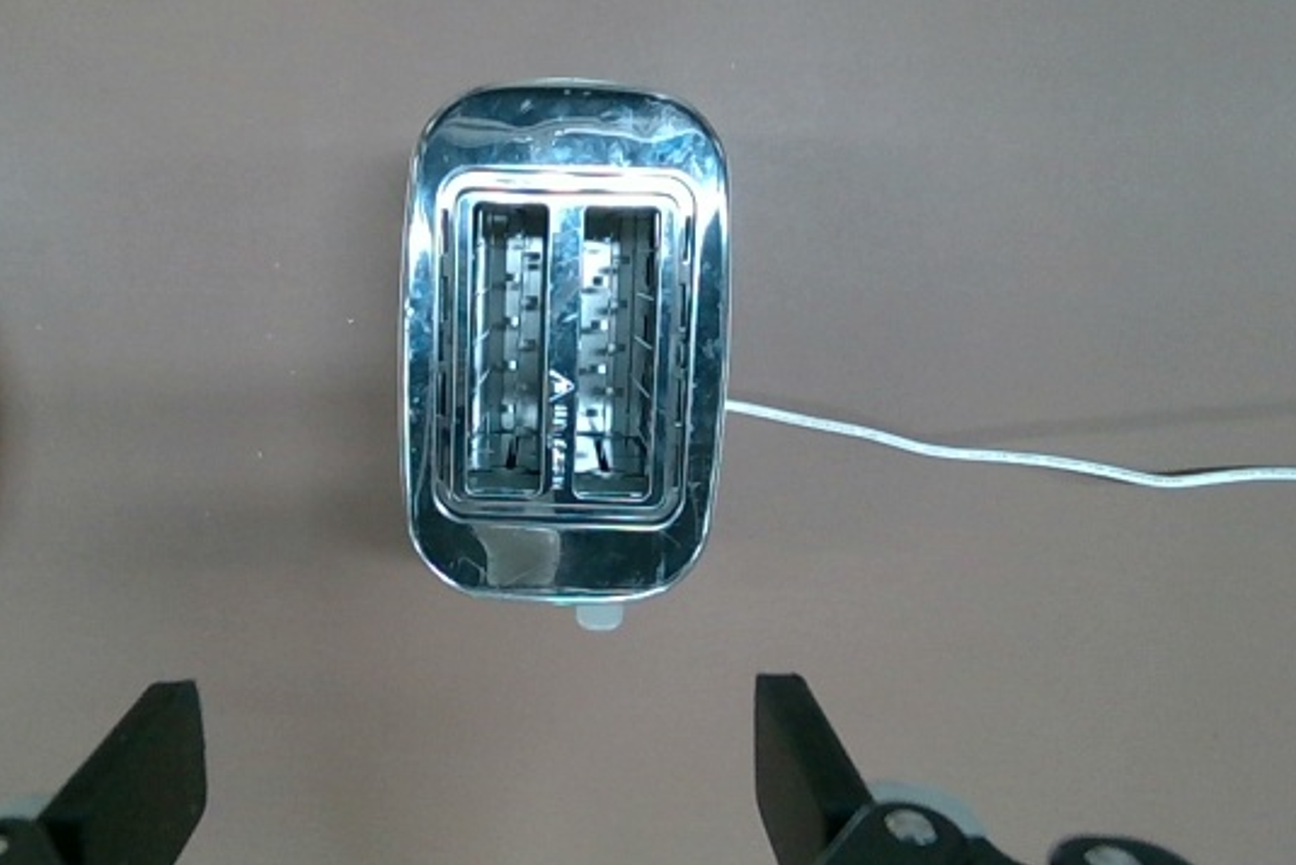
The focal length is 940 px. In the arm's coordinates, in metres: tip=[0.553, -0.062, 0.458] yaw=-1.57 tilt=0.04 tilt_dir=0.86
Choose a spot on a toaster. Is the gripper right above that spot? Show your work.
Toaster: at (560, 376)
Going straight down, the gripper lands at: (537, 406)
Offset right in the picture ~ 0.013 m
Offset up in the picture ~ 0.023 m
Picture right, in the arm's axes = (cos(yaw), sin(yaw)) = (cos(-1.57), sin(-1.57)) = (0.001, -1.000)
Picture up, in the arm's axes = (-sin(yaw), cos(yaw)) = (1.000, 0.001)
Move = offset right * picture right + offset up * picture up = 0.013 * (0.001, -1.000) + 0.023 * (1.000, 0.001) = (0.023, -0.013) m
New position = tip + move = (0.553, -0.062) + (0.023, -0.013) = (0.576, -0.075) m
Distance to move = sqrt(0.023**2 + (-0.013)**2) = 0.026 m
Lined up (within 0.02 m)? 0.026 >= 0.02, so no
